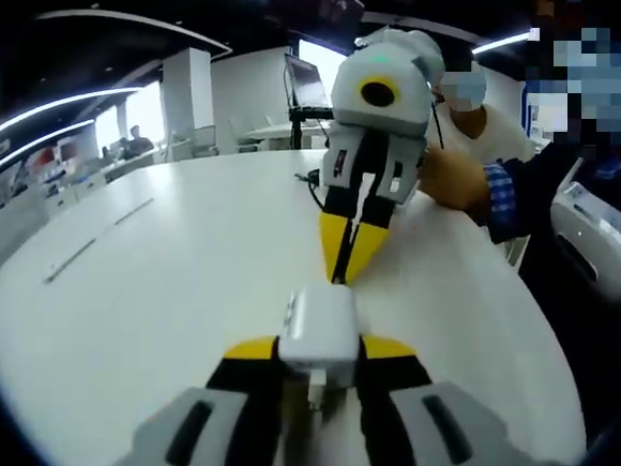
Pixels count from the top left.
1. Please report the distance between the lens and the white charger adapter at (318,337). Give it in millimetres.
Approximately 87 millimetres
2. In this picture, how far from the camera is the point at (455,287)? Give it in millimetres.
Approximately 153 millimetres
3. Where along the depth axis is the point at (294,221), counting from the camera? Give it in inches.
Approximately 11 inches
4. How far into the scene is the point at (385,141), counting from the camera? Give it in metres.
Approximately 0.17 metres
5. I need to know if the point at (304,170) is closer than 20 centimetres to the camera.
Nope
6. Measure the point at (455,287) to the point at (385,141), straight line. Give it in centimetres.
Approximately 13 centimetres
